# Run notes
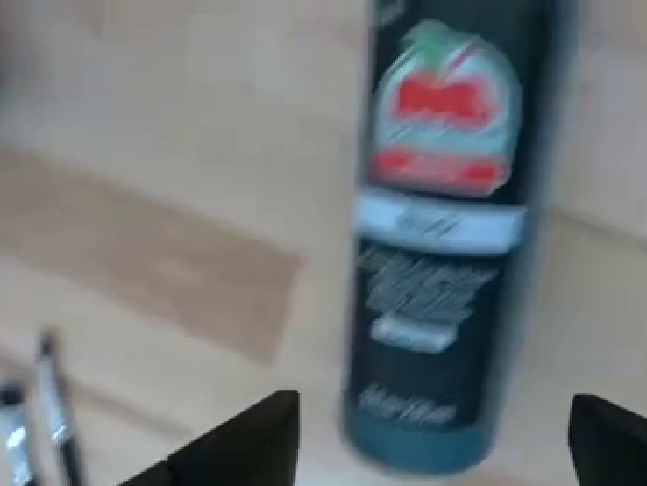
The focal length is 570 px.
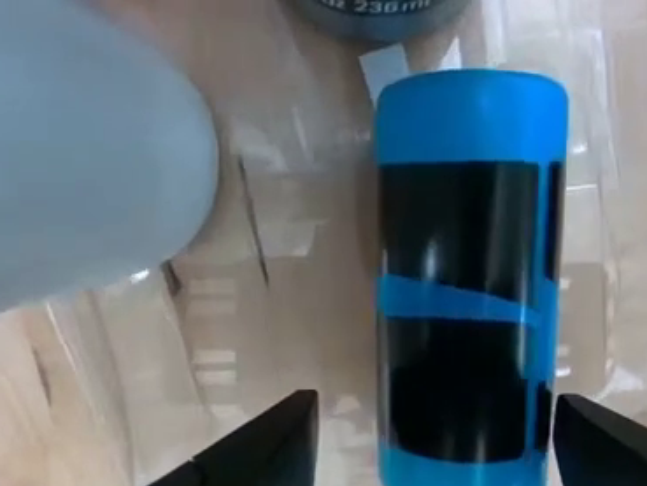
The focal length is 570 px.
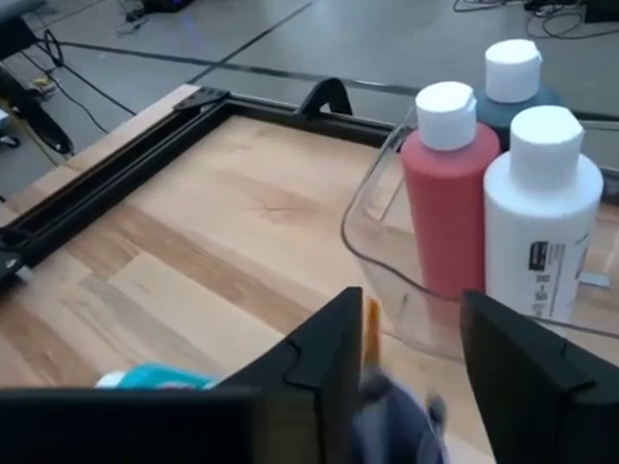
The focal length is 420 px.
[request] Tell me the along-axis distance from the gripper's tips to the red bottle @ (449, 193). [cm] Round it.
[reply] 10 cm
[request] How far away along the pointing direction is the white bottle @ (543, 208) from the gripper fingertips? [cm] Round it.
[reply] 7 cm
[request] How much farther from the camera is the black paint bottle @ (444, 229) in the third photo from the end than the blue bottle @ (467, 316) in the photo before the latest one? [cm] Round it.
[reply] 4 cm
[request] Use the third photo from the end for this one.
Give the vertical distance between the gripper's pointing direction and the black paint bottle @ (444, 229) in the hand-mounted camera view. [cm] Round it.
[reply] 3 cm up
